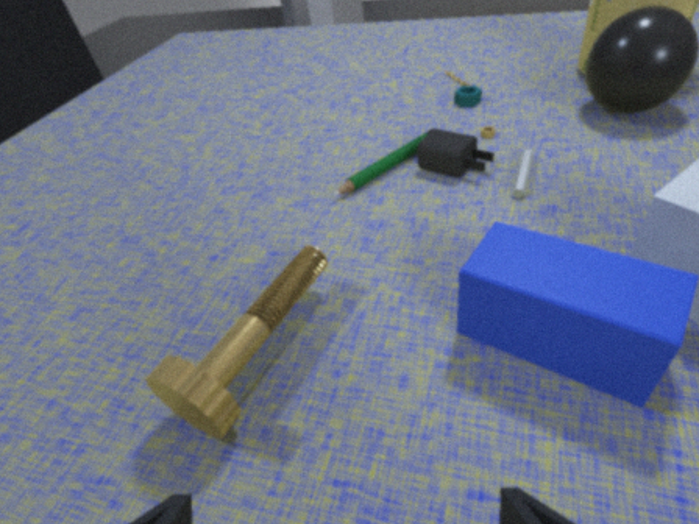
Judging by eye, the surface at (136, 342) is 0.233 m from the camera.
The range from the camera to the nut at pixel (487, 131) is 0.331 m.
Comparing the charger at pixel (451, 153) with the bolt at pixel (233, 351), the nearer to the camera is the bolt.
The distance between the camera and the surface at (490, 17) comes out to 0.536 m.
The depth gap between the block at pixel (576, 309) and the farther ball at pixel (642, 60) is 0.131 m.
